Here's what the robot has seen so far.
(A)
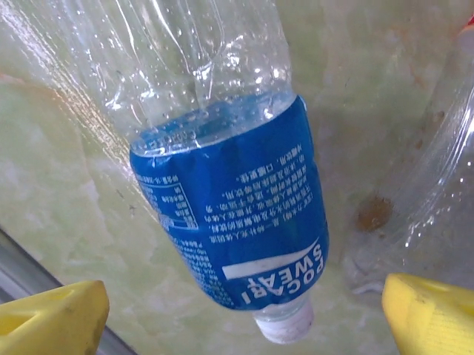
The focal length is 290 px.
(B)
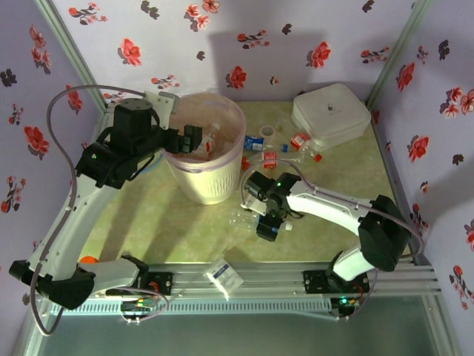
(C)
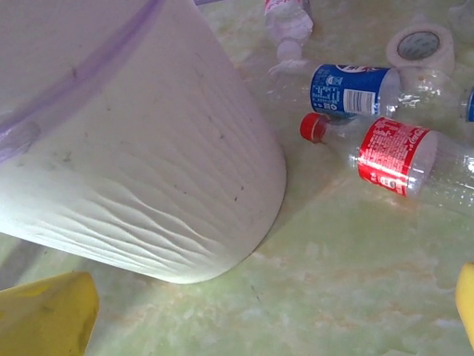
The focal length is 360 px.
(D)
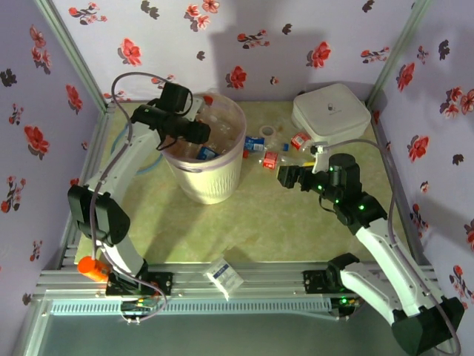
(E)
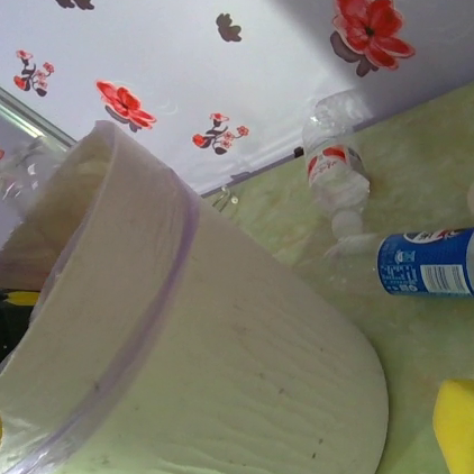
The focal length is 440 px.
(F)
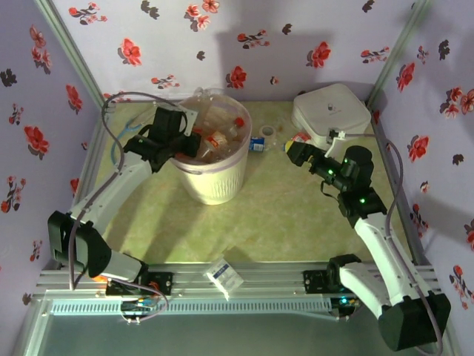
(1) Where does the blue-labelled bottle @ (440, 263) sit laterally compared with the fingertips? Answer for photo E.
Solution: 17.9 centimeters right
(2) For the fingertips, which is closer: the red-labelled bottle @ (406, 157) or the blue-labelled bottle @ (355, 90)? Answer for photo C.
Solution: the red-labelled bottle
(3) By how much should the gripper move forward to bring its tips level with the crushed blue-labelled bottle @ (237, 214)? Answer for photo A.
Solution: roughly 0.8 centimeters
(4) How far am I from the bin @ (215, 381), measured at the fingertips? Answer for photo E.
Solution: roughly 16.9 centimeters
